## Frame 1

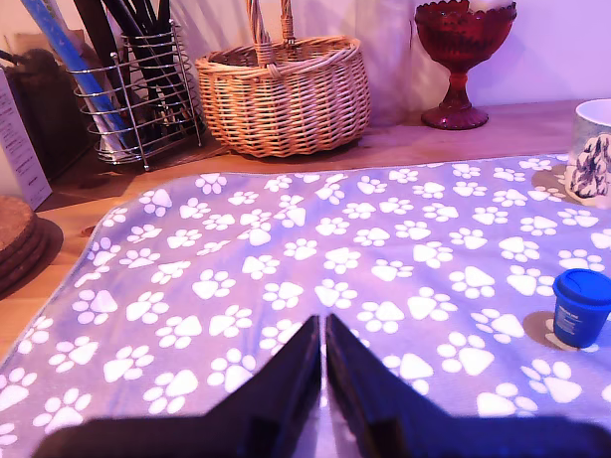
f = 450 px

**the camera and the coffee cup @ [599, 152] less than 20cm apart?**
no

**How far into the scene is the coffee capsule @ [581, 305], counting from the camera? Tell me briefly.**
Close to 26.5cm.

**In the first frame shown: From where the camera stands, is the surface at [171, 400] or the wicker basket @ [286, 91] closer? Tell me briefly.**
The surface at [171, 400] is in front.

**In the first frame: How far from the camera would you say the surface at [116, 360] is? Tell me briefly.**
I'd say 30.8cm.

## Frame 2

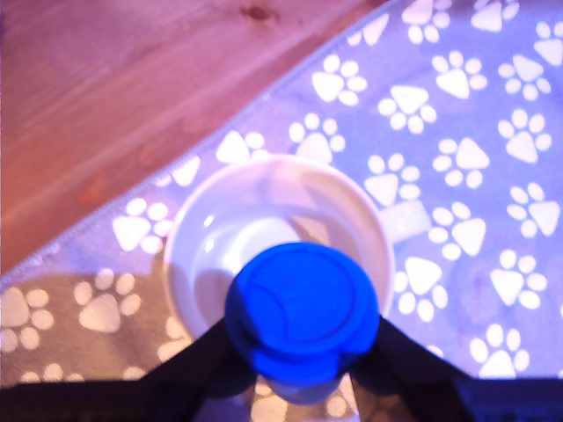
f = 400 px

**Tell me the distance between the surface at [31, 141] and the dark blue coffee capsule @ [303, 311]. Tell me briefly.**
Looks like 21.7cm.

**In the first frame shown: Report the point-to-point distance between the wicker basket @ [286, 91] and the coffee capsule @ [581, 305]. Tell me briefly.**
My estimate is 37.1cm.

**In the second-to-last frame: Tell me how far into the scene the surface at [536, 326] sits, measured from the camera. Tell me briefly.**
It's roughly 30.3cm from the lens.

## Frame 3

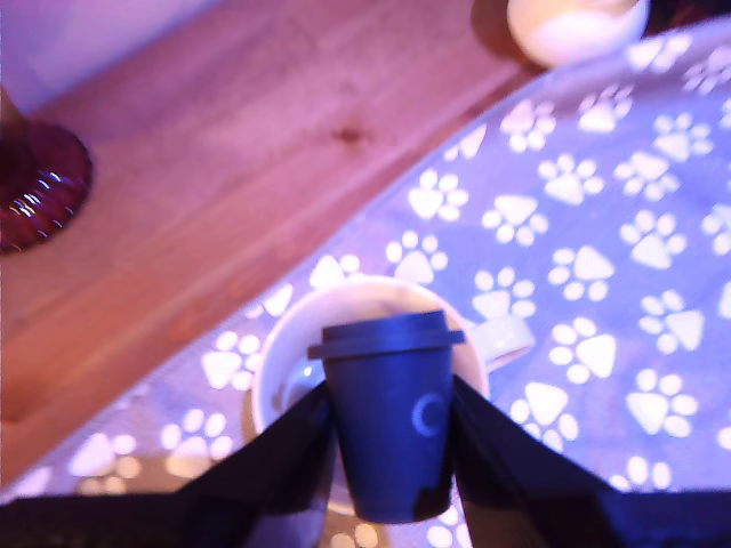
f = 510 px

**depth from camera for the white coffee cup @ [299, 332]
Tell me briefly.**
Around 18.5cm.

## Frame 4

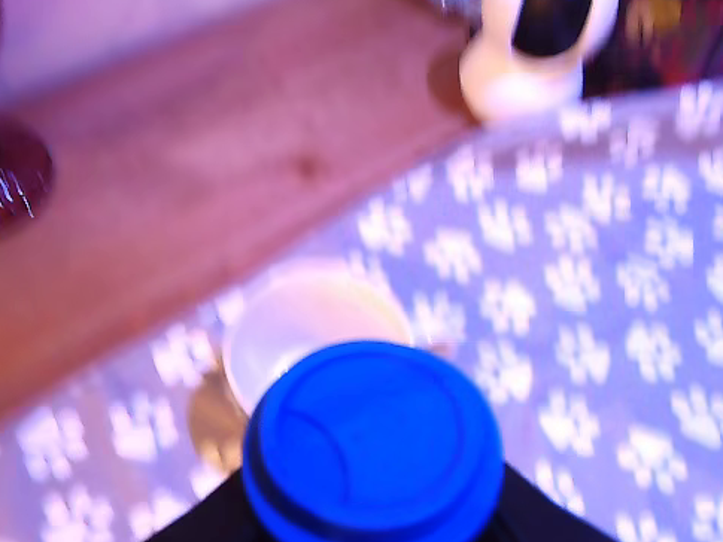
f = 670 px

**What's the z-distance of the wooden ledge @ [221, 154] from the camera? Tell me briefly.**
Close to 43.9cm.

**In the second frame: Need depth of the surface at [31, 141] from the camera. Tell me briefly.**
The surface at [31, 141] sits about 22.9cm away.

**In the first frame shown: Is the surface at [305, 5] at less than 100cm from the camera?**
yes

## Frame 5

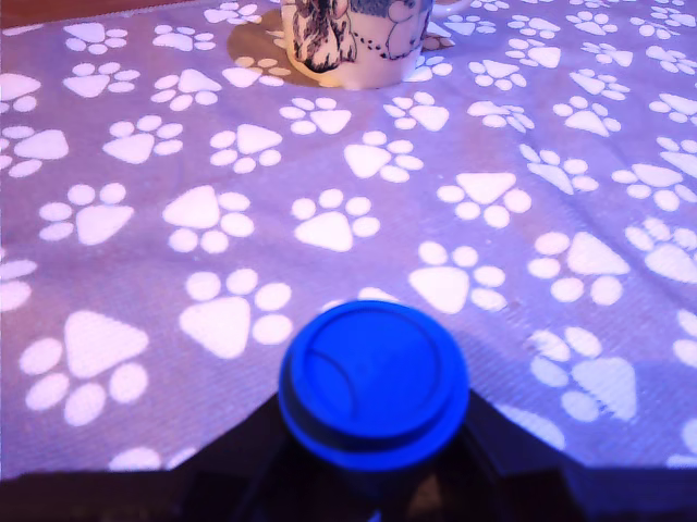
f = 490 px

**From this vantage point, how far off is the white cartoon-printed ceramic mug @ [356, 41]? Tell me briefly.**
22.6cm.

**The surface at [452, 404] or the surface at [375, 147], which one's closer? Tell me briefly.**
Looks like the surface at [452, 404].

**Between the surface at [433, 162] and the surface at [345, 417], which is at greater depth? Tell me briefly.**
It would be the surface at [433, 162].

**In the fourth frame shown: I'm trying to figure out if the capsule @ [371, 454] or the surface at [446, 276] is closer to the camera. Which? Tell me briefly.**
It's the capsule @ [371, 454].

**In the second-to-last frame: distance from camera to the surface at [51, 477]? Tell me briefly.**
32.2cm or so.

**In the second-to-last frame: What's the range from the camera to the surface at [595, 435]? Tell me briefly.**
Maybe 35.7cm.

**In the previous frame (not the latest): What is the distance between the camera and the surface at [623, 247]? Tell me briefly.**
The depth is 42.1cm.

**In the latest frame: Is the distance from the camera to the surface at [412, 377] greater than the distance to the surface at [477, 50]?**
no

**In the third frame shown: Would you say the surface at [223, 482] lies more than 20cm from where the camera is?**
no

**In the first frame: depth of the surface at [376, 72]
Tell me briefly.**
65.7cm, roughly.

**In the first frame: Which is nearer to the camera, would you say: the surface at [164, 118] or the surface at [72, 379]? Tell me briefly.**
the surface at [72, 379]

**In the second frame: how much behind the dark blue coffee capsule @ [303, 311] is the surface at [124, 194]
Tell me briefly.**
13.7cm.

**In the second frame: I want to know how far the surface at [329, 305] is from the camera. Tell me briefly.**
Roughly 8.5cm.

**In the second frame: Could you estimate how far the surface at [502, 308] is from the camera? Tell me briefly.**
21.6cm or so.

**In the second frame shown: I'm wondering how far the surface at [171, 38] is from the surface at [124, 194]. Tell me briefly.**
I'd say 10.4cm.

